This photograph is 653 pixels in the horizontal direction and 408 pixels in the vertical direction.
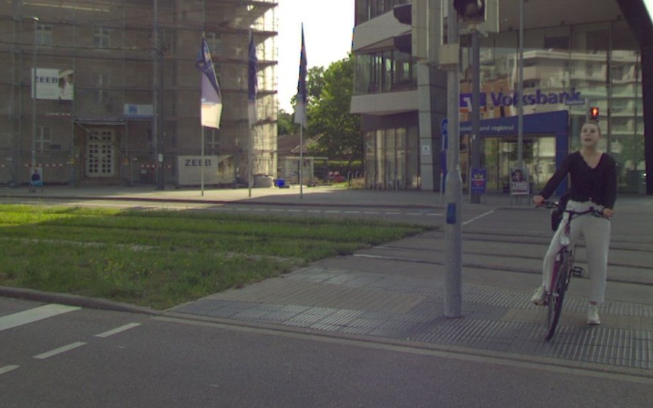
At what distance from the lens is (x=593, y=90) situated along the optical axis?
33293 millimetres

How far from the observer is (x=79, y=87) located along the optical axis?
46.8 metres

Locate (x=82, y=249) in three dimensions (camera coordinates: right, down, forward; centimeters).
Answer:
(-425, 76, 1244)

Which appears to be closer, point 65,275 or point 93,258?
point 65,275

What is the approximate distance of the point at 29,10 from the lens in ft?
149

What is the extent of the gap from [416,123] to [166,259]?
3100 cm

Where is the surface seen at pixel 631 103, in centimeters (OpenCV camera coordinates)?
(1473, -472, 3292)

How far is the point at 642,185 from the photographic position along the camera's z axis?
32.8 m

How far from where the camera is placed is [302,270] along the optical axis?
9.52 meters

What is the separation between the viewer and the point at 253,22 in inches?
2064

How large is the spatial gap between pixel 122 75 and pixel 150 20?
4.70m

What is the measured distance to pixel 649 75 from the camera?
29.4 m

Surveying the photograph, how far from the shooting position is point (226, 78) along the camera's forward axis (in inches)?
1915

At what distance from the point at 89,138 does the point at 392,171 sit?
67.3ft

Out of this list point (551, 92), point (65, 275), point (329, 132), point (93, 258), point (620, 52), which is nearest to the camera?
point (65, 275)

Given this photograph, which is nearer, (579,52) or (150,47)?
(579,52)

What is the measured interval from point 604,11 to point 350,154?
44.9 metres

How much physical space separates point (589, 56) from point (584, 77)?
45.4 inches

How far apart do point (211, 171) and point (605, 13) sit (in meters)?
23.9

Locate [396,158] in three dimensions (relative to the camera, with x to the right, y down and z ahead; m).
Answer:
(4.38, -2.75, 43.27)

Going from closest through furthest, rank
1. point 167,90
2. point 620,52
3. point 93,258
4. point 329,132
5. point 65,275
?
point 65,275 → point 93,258 → point 620,52 → point 167,90 → point 329,132

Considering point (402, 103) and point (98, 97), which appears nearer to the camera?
point (402, 103)

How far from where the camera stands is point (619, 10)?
30.1 meters
